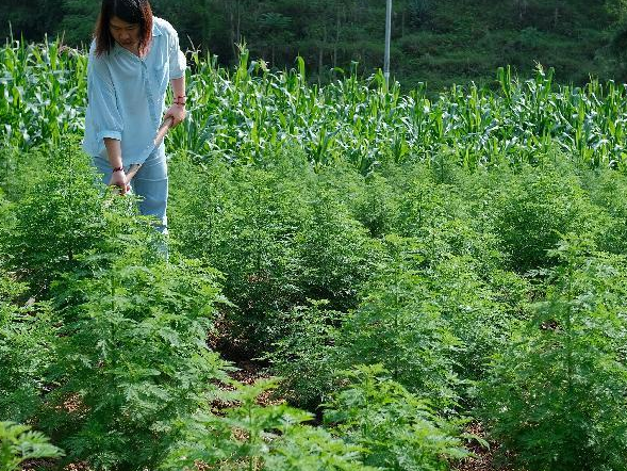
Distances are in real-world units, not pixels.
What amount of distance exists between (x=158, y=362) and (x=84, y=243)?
1517mm

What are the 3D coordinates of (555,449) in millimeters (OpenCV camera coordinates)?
(1022, 903, 3989)

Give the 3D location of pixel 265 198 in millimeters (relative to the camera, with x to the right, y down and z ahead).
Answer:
(-350, -270, 7043)

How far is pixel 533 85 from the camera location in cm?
1536

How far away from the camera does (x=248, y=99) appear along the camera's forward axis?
12291mm

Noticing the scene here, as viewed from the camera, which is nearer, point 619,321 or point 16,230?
point 619,321

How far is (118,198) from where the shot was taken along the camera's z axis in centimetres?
521

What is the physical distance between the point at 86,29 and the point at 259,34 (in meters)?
8.80

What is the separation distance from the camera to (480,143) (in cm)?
1328

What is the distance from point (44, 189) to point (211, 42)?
4002 centimetres

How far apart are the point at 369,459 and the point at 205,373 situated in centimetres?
89

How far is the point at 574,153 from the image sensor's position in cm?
1342

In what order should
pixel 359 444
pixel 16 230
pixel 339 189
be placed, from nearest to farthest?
1. pixel 359 444
2. pixel 16 230
3. pixel 339 189

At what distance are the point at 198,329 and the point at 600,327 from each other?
5.69ft

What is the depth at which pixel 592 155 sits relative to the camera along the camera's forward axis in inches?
541

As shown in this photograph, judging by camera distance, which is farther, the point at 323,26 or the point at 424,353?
the point at 323,26

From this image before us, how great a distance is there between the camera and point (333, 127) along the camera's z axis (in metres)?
12.5

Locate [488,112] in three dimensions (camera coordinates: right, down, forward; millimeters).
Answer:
(2626, -1851, 14264)

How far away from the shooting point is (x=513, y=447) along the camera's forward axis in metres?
4.28

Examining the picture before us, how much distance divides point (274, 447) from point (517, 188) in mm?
5756

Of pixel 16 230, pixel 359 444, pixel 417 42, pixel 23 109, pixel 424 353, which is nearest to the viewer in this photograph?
pixel 359 444

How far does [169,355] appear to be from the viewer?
3.97 metres
